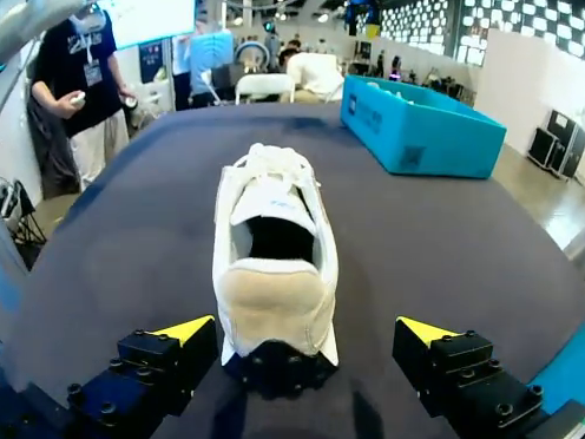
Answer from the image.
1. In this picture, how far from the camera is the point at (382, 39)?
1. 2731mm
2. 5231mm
2
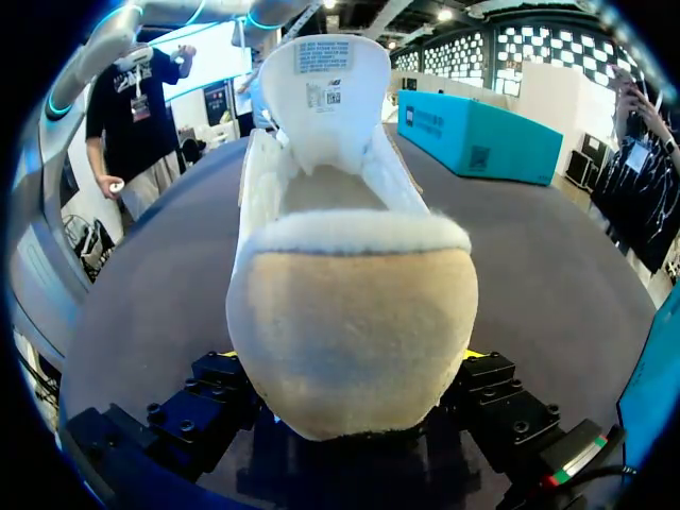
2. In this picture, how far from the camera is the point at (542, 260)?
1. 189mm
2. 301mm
1
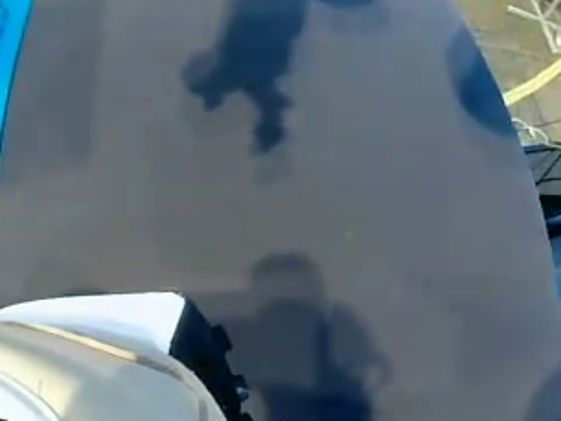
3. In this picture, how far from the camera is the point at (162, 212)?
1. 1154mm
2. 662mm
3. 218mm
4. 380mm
4
